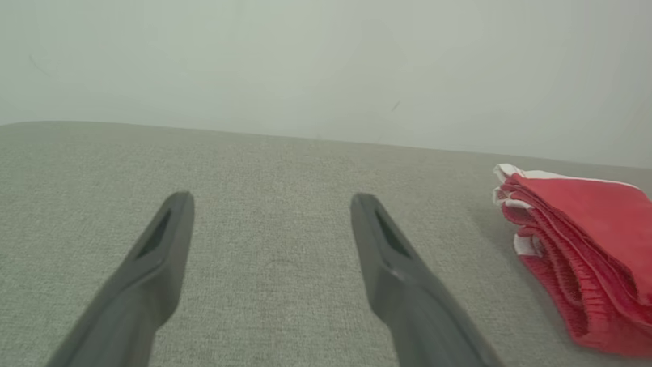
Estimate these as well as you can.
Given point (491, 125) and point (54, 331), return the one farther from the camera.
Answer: point (491, 125)
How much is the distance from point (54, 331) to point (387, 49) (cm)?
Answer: 59.1 cm
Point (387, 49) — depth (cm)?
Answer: 64.2 cm
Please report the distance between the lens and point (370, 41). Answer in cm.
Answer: 63.2 cm
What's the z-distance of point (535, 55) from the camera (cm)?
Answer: 69.0 cm
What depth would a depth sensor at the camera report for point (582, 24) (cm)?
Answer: 68.0 cm
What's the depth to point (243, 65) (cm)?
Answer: 61.1 cm
